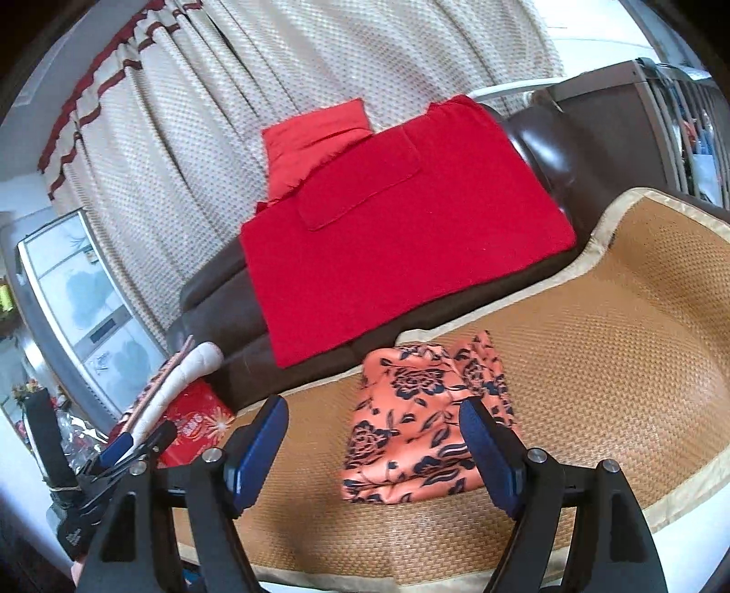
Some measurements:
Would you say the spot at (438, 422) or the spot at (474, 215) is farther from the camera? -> The more distant is the spot at (474, 215).
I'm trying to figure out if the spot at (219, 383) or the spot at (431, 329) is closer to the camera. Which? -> Going with the spot at (431, 329).
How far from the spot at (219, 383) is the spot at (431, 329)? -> It comes to 70.1 cm.
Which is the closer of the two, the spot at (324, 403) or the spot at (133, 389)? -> That's the spot at (324, 403).
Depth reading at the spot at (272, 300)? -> 78.9 cm, roughly.
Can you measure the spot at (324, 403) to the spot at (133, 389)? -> They're about 113.5 cm apart.
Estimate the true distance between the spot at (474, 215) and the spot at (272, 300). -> Approximately 60.3 cm.
